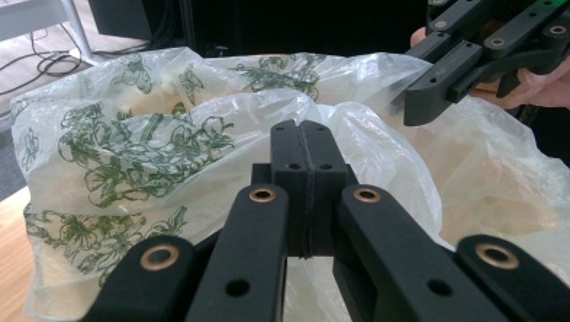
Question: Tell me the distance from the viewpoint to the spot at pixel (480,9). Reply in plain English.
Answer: It's about 16.5 centimetres away.

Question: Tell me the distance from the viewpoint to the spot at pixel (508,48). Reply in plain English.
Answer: It's about 13.5 centimetres away.

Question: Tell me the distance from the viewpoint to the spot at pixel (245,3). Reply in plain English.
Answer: It's about 151.2 centimetres away.

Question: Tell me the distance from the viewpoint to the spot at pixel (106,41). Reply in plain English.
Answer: It's about 204.3 centimetres away.

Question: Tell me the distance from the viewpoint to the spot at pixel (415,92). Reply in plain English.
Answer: It's about 14.0 centimetres away.

